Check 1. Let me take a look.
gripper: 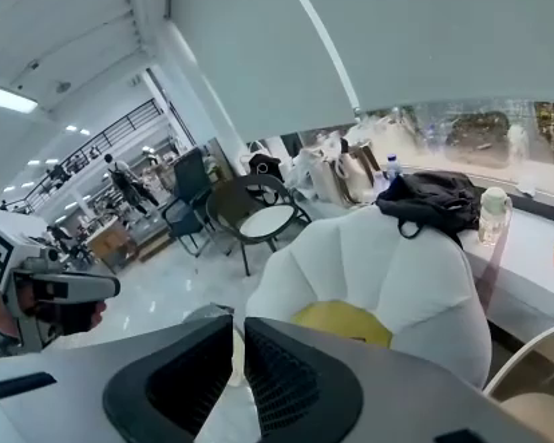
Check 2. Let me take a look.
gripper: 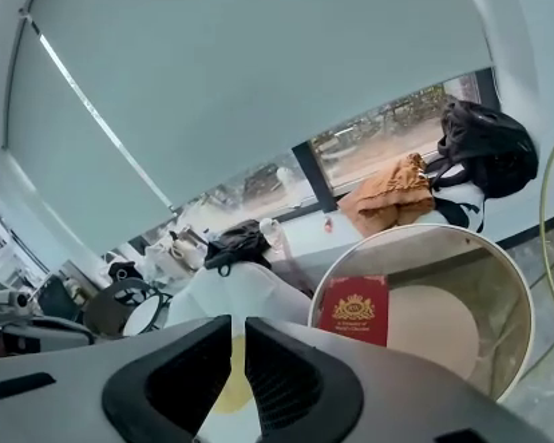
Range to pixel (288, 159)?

4.4 feet

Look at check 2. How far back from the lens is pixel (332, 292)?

1.9 feet

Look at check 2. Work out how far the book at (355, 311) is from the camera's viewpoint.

1.6 feet

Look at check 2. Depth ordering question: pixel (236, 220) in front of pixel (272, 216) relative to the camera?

no

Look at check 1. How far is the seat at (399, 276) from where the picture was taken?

1.8 feet

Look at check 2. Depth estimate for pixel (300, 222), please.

3.7 feet

